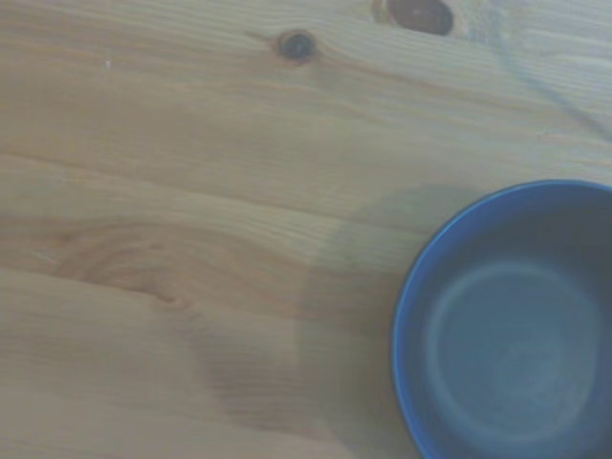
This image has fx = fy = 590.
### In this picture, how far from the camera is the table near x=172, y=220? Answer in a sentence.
Measured from the camera, the table near x=172, y=220 is 25.3 cm away.

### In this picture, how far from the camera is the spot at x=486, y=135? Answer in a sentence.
Measured from the camera, the spot at x=486, y=135 is 26.5 cm away.

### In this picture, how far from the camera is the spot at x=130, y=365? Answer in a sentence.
Measured from the camera, the spot at x=130, y=365 is 24.3 cm away.

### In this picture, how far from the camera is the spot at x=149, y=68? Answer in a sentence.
Measured from the camera, the spot at x=149, y=68 is 26.3 cm away.

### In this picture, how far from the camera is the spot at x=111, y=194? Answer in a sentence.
Measured from the camera, the spot at x=111, y=194 is 25.4 cm away.

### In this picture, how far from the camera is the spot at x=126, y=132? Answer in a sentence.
Measured from the camera, the spot at x=126, y=132 is 25.8 cm away.

